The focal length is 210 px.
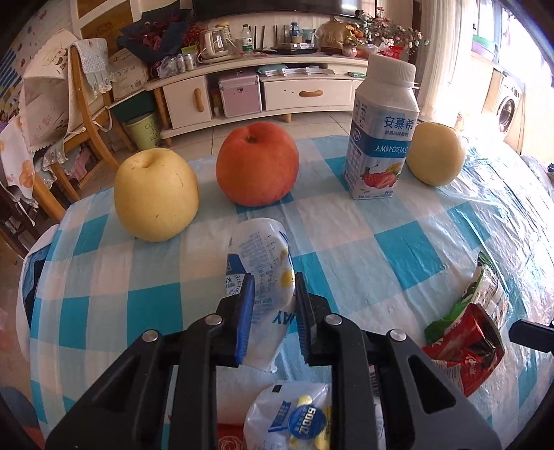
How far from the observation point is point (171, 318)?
0.445ft

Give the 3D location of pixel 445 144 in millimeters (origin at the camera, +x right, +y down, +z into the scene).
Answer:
(187, -89, 162)

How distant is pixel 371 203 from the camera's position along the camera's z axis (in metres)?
0.194

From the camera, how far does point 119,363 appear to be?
0.046m

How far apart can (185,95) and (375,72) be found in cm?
116.4

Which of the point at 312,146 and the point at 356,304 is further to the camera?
the point at 312,146

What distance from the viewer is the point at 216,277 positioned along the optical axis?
0.156 meters

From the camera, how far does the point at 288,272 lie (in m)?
0.112

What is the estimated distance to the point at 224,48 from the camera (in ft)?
2.818

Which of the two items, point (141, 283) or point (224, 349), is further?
point (141, 283)

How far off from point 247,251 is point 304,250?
0.056 meters

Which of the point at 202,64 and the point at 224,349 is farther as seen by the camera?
the point at 202,64

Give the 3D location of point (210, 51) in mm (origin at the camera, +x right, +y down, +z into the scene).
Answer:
(-336, -929, 810)

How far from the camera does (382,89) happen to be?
120 millimetres

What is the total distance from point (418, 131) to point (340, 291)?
0.200 m

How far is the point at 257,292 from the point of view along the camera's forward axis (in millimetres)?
116

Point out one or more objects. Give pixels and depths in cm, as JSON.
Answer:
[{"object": "crumpled white plastic pouch", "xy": [265, 277], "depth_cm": 11.7}]

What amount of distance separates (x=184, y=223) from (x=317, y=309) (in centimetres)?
13.4
